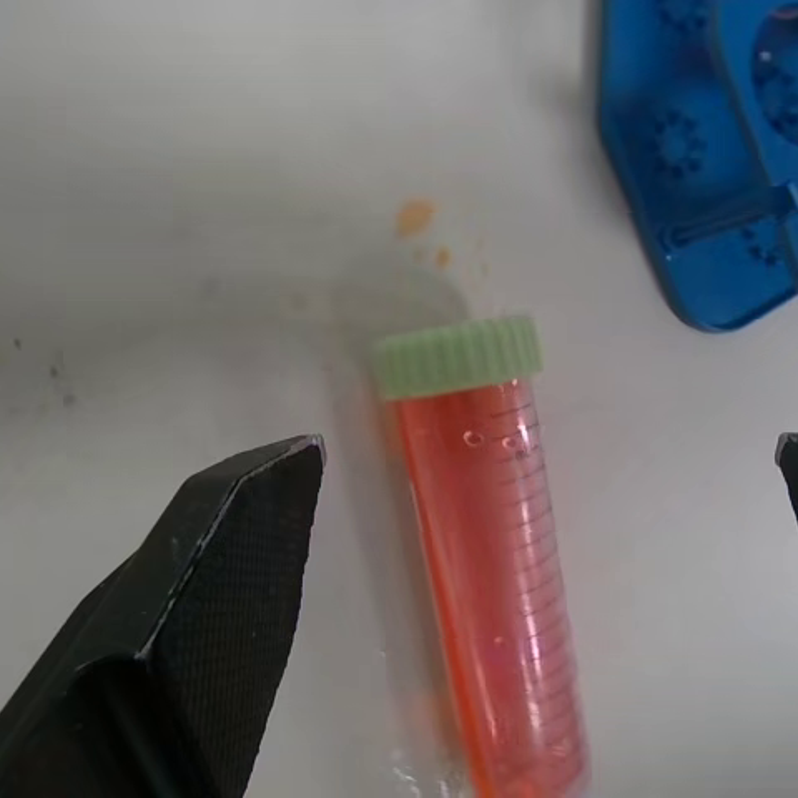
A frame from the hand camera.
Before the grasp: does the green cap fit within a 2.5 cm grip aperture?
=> Yes.
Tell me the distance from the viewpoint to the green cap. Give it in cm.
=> Roughly 12.1 cm.
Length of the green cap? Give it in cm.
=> Roughly 3.2 cm.
